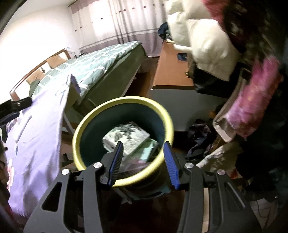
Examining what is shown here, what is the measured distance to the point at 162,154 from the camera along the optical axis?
17.5cm

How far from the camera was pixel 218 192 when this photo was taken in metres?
0.045

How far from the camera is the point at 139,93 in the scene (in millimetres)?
1589

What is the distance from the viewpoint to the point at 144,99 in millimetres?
284

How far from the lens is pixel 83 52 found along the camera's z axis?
270.2 centimetres

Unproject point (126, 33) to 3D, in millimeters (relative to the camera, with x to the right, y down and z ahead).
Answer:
(-413, -2156, 2231)

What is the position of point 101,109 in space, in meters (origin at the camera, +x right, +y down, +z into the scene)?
(-0.120, -0.023, 0.303)

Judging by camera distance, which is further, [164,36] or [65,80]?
[164,36]

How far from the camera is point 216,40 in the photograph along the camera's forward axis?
5.16 inches

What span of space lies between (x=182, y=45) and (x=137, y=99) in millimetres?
212

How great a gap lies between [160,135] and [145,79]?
5.623 ft

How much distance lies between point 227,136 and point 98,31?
11.414ft

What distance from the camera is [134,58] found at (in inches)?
58.20

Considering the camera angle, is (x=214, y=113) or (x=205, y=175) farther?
(x=214, y=113)

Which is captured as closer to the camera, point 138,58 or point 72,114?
point 72,114

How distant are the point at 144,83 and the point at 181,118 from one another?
1.245 m

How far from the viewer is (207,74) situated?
0.290 m
